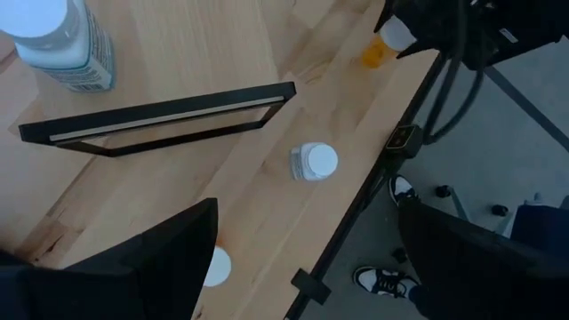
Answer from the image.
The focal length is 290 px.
tell me up or down in the wrist image to point at the white bottle near (x=64, y=44)
Tell me briefly.
Answer: Needs to go up.
Is it a move to the right to line the TCP up with the white cap near (x=323, y=156)? (Y/N)
Answer: Y.
how far till the fingertips are even with the white cap near (x=323, y=156)
I need it in millimetres. Tell me briefly.
Answer: Estimated 238 millimeters.
Give the along-axis distance from the fingertip plane to the white bottle near (x=64, y=44). I need it in millimetres. Tell me briefly.
Answer: 88 millimeters in the pointing direction.
left or right of the jaws: the white bottle near (x=64, y=44)
Answer in a sentence.
Answer: For the white bottle near (x=64, y=44), it's left.
